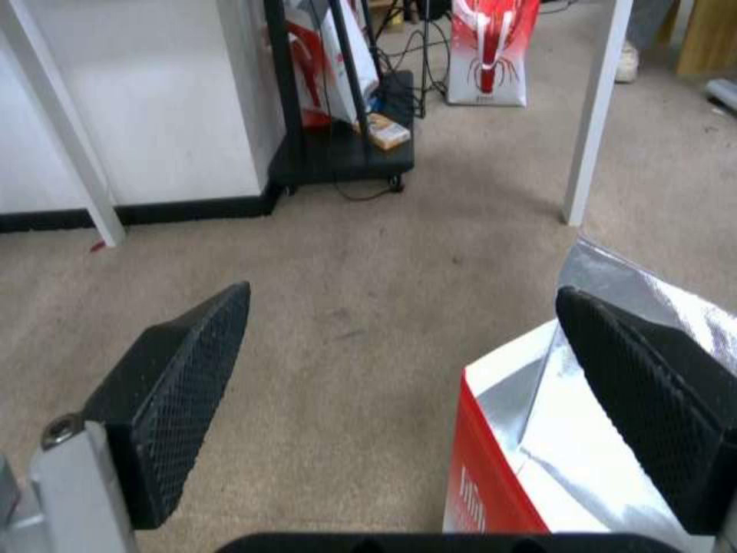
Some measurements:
Q1. Would the surface at column 378, row 104 be more than 3000 mm from the camera in this shot?
A1. no

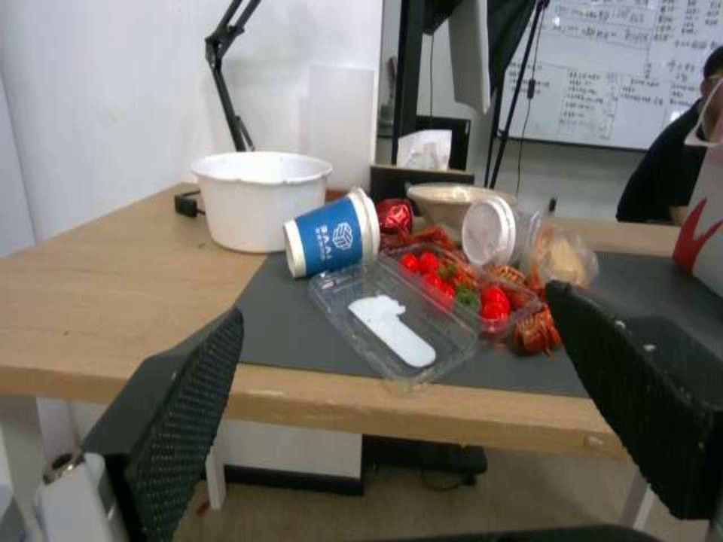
Q2. Would the blue cup @ column 334, row 235 be more than 300 mm from the camera in this shot?
A2. yes

